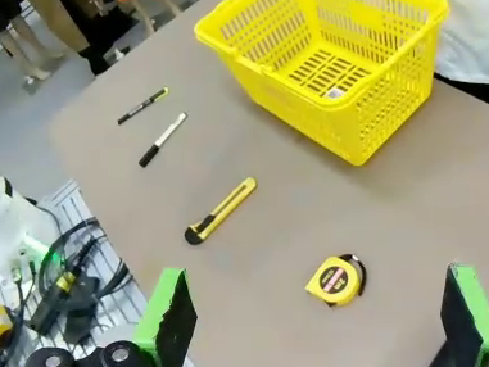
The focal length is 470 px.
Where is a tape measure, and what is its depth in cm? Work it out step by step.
Pixel: (340, 279)
Edge pixels: (320, 265), (359, 294)
Span in pixels = sqrt((359 - 320)^2 + (294 - 265)^2) = 49 px
True span: about 6.5 cm
Distance = focal length * true span / span in pixels = 470 * 6.5 / 49 = 62.3 cm
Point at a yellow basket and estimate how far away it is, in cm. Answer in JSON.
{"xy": [329, 44], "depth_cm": 90.8}
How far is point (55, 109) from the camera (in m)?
2.720
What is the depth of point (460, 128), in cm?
71.3
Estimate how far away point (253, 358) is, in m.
0.566
